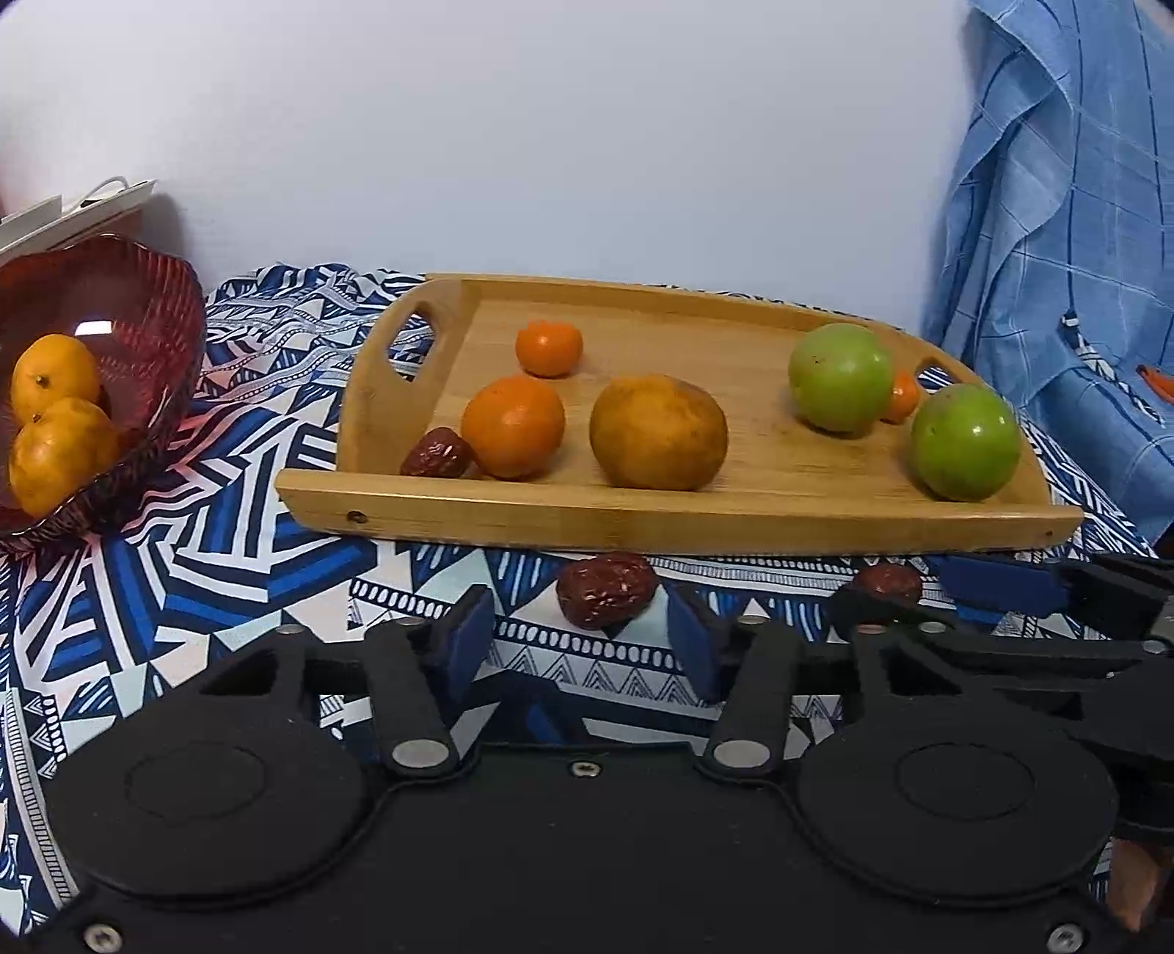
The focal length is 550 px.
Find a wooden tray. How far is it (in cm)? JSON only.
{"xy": [845, 508], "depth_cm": 18.8}
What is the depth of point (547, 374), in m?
0.282
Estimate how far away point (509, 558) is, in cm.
19.2
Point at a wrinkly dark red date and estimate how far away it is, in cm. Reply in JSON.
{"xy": [601, 591], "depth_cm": 16.5}
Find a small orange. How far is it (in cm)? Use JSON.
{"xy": [515, 422], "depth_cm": 19.6}
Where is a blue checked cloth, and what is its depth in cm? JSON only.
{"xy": [1025, 303], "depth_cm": 47.0}
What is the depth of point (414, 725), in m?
0.066
